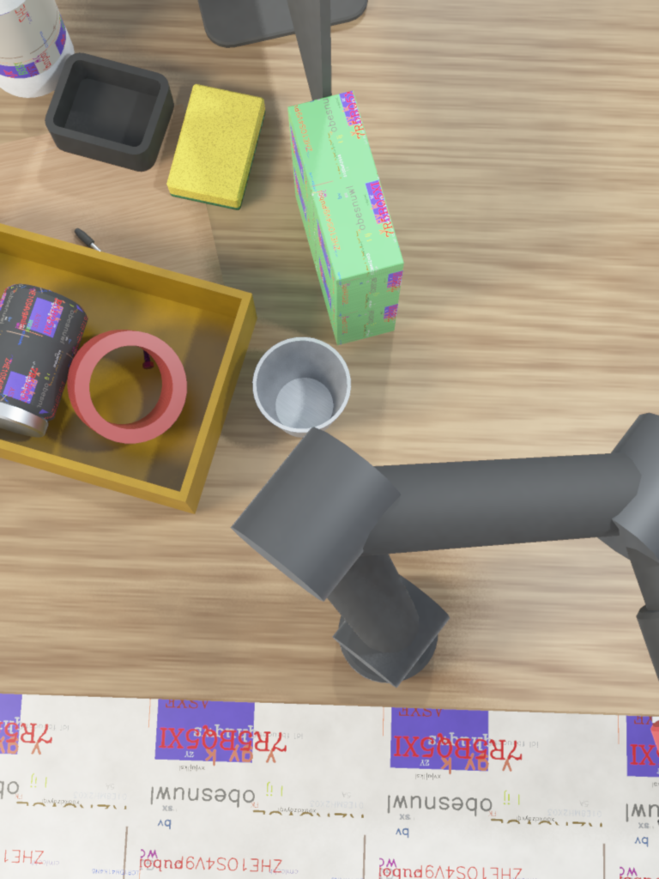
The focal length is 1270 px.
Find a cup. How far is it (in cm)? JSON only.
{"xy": [301, 385], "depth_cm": 121.3}
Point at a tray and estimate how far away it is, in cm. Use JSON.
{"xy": [110, 112], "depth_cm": 127.2}
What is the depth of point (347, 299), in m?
1.092
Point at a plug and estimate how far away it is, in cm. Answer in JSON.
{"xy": [86, 239], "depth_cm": 123.9}
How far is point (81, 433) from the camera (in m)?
1.206
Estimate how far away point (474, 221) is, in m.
1.249
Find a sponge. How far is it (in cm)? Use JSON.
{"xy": [216, 147], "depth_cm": 123.8}
